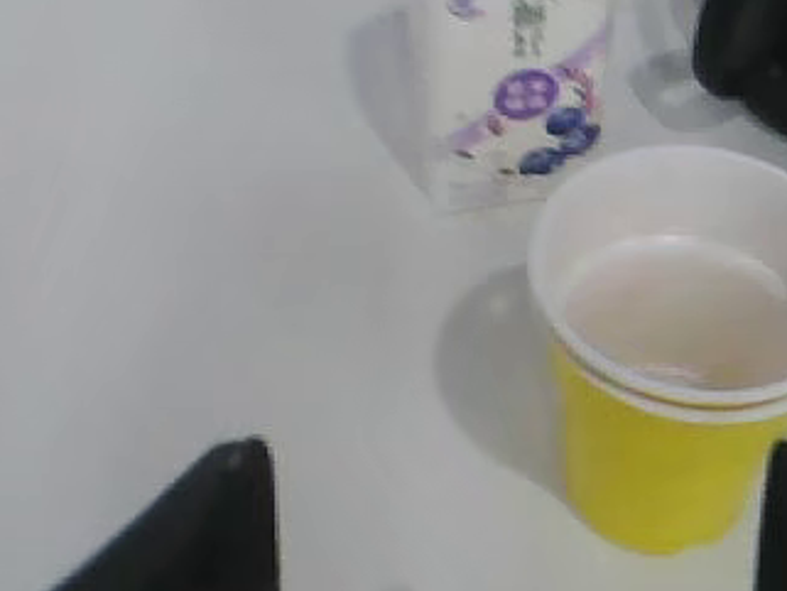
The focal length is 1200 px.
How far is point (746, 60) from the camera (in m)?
0.375
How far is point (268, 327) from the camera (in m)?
0.348
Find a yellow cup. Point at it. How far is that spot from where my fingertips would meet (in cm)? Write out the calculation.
Where the fingertips would meet: pixel (515, 561), depth ≈ 12.0 cm
Yellow cup: pixel (665, 452), depth ≈ 25.4 cm
Forward = object depth - fingertip depth = 25.4 - 12.0 = 13.4 cm
Right of the fingertips ≈ 3.5 cm
Down from the fingertips ≈ 1.7 cm
Total distance = √(forward² + right² + down²) = √(13.4² + 3.5² + 1.7²) = 14.0 cm
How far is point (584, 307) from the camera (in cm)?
27.8
